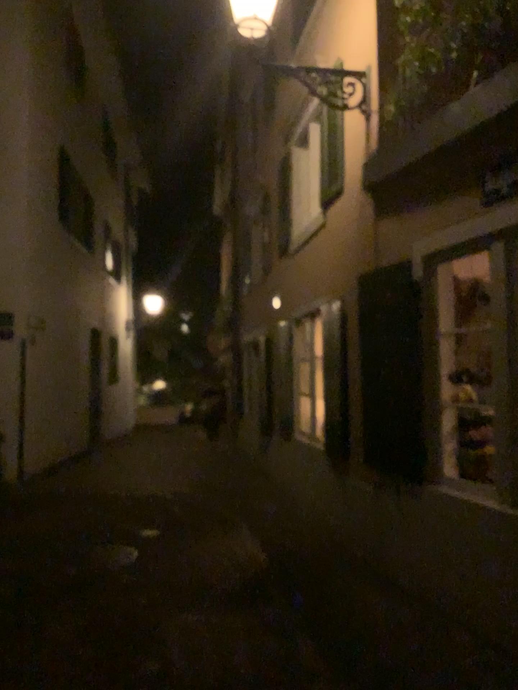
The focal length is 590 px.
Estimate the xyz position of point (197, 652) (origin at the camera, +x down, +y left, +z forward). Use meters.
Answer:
(1.80, 0.35, 3.36)

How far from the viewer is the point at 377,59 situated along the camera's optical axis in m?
4.59

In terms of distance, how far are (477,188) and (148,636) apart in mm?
3327

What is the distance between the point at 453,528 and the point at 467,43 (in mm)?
2799

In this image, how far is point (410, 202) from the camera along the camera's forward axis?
4086 mm

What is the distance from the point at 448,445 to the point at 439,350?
0.63 meters

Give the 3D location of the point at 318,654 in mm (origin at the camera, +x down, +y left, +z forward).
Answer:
(1780, -338, 3285)

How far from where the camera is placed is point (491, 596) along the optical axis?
10.7 ft

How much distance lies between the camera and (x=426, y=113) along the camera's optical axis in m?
3.81

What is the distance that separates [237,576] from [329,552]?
2.75 feet

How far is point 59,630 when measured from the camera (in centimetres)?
368

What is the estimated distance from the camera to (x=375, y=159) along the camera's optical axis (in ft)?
14.4

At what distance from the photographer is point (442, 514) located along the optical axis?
12.1ft

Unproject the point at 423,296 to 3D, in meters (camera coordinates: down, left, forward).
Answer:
(-0.28, -1.12, 3.96)

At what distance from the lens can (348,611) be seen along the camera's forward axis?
3.82 m

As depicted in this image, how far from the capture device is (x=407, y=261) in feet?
13.6
